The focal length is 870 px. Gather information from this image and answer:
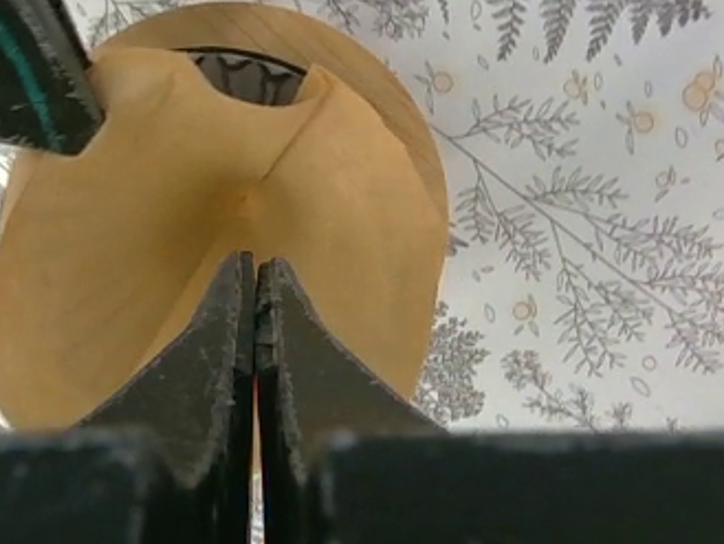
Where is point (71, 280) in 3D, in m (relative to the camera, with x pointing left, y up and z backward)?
(0.060, -0.002, -0.175)

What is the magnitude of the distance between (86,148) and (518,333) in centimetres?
26.5

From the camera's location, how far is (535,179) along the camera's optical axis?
384 mm

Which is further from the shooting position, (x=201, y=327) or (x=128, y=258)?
(x=128, y=258)

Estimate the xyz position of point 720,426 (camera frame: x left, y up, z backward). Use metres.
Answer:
(-0.160, -0.068, -0.416)

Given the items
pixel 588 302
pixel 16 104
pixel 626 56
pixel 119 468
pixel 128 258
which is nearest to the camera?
pixel 119 468

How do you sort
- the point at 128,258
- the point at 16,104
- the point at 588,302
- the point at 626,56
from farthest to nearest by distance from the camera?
the point at 588,302, the point at 626,56, the point at 128,258, the point at 16,104

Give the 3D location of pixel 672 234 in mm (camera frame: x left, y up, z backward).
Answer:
(-135, 17, -394)

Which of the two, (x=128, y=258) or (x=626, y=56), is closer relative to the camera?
(x=128, y=258)

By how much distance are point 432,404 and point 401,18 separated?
173 mm

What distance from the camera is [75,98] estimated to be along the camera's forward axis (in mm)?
161

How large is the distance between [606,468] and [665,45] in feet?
1.225

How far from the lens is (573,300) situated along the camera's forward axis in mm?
398

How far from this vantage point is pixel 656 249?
1.296 feet

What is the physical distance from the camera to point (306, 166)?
0.582ft

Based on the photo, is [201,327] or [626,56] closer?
[201,327]

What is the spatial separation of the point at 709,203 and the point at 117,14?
270mm

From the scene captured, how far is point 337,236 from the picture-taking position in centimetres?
18.1

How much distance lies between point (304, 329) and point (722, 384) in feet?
1.145

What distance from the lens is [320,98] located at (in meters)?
0.175

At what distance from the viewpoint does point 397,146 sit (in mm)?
180

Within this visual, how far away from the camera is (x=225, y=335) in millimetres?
106

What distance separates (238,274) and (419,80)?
0.254 metres
